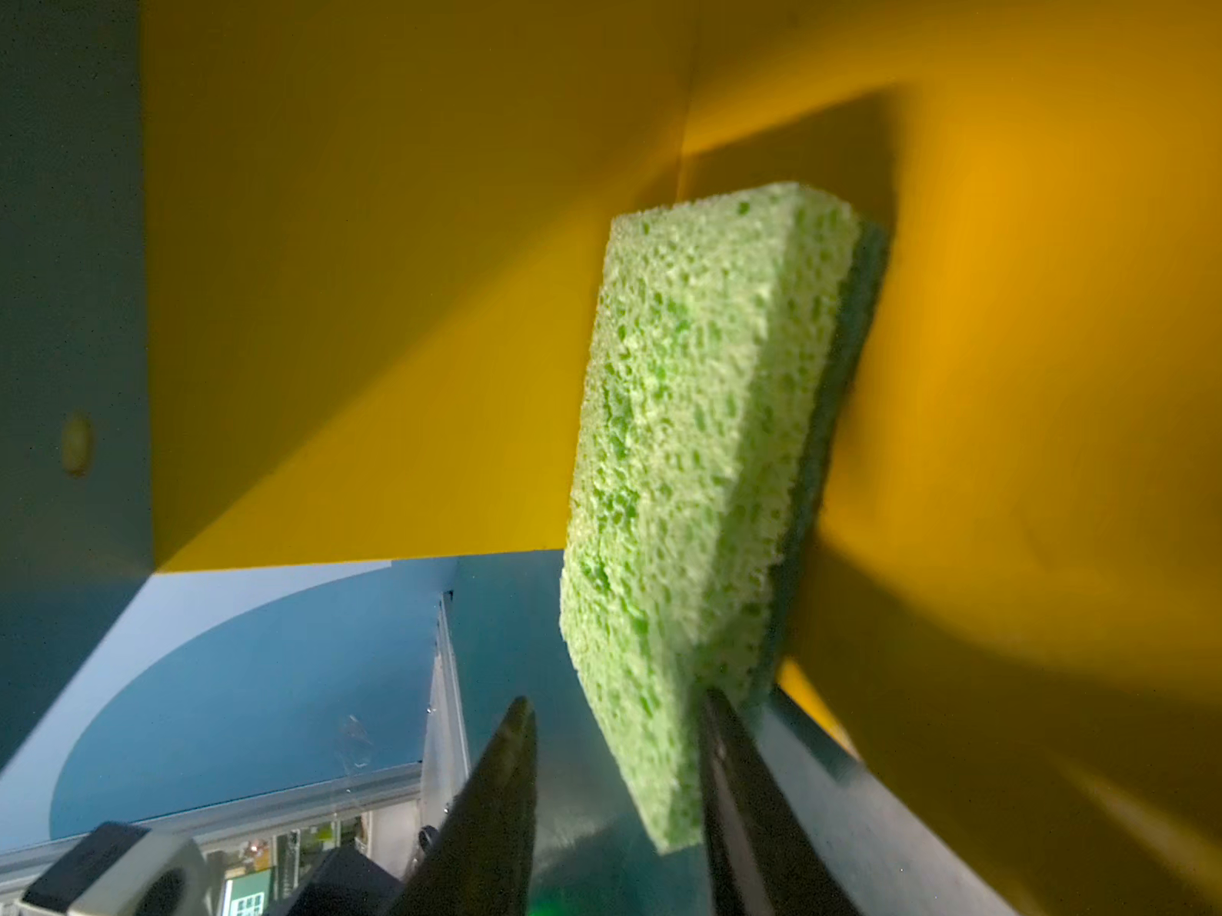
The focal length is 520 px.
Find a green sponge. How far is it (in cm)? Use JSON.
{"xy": [743, 277], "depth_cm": 8.8}
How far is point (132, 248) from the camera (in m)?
0.097
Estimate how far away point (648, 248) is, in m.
0.118
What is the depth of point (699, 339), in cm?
9.9
